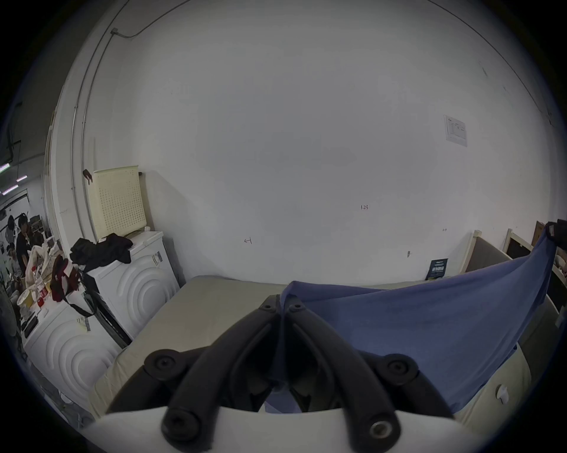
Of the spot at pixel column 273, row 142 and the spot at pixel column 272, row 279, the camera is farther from the spot at pixel column 272, row 279.
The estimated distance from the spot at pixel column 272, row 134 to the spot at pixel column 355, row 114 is 16.7 inches.
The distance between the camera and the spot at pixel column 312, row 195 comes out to 32.0 inches.
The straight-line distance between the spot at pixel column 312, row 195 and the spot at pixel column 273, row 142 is 12.9 inches.
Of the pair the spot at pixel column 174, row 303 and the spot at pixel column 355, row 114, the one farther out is the spot at pixel column 174, row 303.
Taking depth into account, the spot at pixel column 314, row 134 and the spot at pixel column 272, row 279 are 33.7 inches apart.
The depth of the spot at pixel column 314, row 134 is 28.0 inches.
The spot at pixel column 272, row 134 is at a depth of 29.2 inches.
